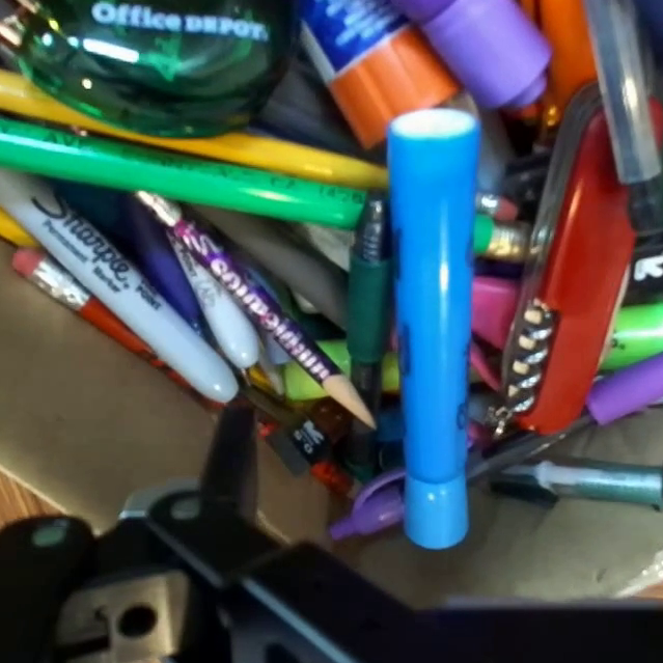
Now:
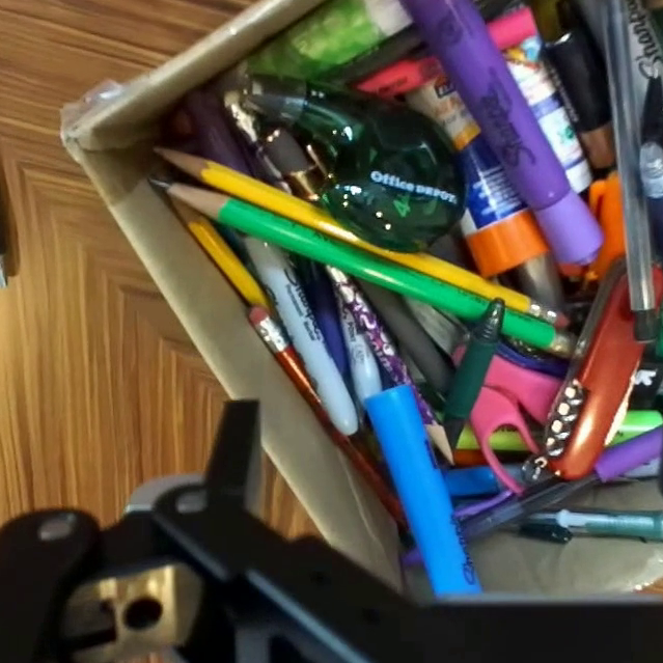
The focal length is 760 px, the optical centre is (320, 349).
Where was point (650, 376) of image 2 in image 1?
[657, 263]
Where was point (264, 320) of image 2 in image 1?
[37, 267]
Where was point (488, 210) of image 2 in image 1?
[346, 35]
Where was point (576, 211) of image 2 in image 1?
[495, 14]
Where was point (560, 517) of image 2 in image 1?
[540, 473]
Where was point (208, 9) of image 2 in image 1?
out of view
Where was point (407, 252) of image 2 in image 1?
[214, 135]
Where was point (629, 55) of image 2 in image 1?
out of view
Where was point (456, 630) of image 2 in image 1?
on the gripper
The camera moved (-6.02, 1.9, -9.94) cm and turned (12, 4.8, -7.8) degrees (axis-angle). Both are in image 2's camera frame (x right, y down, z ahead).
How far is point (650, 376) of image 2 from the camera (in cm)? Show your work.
In image 1: (657, 263)
Lens distortion: small
With the camera's turn undone = (657, 263) rotated by (-12, -4.8, 7.8) degrees = (582, 464)
Disparity in y = 464 - 376 = 88 px
Pixels from centre = 464 - 349 = 115 px
Depth = (focal length * move down - pixels from centre * move ahead) / disparity = (760 * 1.9 - 115 * (-9.94)) / 88 = (1444 - (-1143.1)) / 88 = 2587.1 / 88 = 29.4 cm
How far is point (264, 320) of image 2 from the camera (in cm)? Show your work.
In image 1: (37, 267)
Lens distortion: small
With the camera's turn undone = (37, 267) rotated by (-12, -4.8, 7.8) degrees = (-33, 383)
Disparity in x = -33 - 264 = -297 px
Pixels from centre = -33 - 320 = -353 px
Depth = (focal length * move right - pixels from centre * move ahead) / disparity = (760 * (-6.02) - (-353) * (-9.94)) / (-297) = (-4575.2 - 3508.82) / (-297) = -8084.02 / (-297) = 27.2 cm
